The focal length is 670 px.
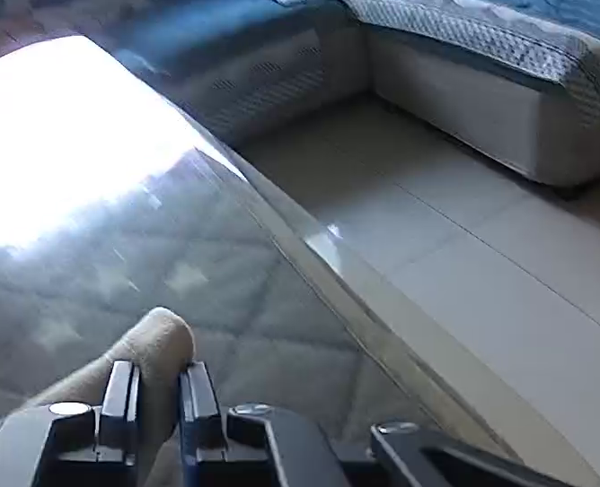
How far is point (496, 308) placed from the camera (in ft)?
3.907

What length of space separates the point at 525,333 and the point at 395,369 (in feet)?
3.197

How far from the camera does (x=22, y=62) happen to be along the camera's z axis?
0.618 metres

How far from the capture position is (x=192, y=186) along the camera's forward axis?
35.9 centimetres

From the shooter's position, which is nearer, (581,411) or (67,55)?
(67,55)

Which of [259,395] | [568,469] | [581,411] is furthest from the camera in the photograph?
[581,411]

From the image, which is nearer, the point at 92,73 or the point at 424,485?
the point at 424,485

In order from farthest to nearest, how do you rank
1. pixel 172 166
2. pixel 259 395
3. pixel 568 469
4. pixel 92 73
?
pixel 92 73
pixel 172 166
pixel 259 395
pixel 568 469

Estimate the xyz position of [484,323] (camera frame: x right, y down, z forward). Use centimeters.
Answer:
(33.6, 14.2, 116.5)

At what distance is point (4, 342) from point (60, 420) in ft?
0.675

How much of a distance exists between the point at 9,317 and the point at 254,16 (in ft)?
4.884

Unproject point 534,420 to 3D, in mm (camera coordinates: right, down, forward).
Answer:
(83, 60, 215)

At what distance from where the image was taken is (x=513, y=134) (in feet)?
4.576

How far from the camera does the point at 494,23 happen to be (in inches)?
52.57

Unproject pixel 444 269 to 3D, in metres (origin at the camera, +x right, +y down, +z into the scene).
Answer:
(0.287, 0.052, 1.299)

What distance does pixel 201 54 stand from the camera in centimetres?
158.5

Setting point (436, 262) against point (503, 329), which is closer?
point (503, 329)

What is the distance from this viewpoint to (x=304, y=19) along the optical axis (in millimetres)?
1656

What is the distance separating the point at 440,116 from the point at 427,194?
226 mm

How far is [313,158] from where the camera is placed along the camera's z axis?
5.617 ft

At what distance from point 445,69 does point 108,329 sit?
1.360 meters

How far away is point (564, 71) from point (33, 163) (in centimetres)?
106.6

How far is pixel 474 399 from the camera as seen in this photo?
22.6 cm
